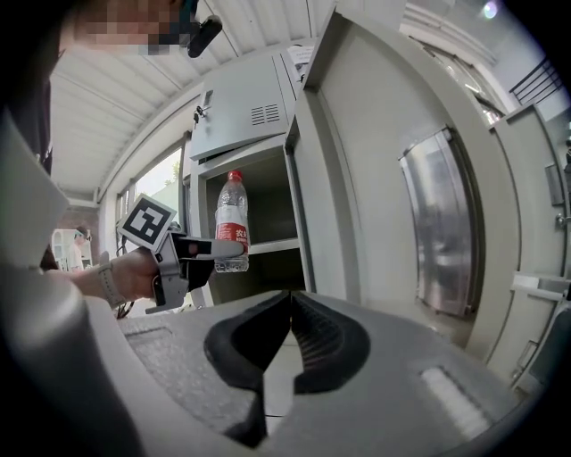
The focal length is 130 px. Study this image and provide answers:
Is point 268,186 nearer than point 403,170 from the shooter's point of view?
No

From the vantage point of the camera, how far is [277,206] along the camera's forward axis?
0.675m

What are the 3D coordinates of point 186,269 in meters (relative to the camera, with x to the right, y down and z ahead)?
(-0.160, 0.068, 0.179)

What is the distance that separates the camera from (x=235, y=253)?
21.0 cm

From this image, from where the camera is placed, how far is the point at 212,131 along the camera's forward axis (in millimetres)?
281

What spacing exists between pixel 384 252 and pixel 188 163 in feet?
5.852

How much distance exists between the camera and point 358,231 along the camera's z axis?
117 mm

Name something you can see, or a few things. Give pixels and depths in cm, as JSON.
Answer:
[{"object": "bottle", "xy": [231, 220], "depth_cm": 24.2}]

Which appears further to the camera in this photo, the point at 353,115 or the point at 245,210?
the point at 245,210

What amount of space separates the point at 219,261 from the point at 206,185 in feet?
0.828

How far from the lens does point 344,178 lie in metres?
0.122

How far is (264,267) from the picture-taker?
68.9 centimetres

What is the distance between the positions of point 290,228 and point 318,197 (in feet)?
1.692

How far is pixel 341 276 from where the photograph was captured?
0.404 feet

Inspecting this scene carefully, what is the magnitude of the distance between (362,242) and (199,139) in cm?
42.1

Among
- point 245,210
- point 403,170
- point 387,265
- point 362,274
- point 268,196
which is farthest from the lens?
point 268,196

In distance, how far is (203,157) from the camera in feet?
0.970

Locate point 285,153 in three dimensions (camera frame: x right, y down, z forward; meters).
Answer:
(-0.004, -0.155, 0.266)
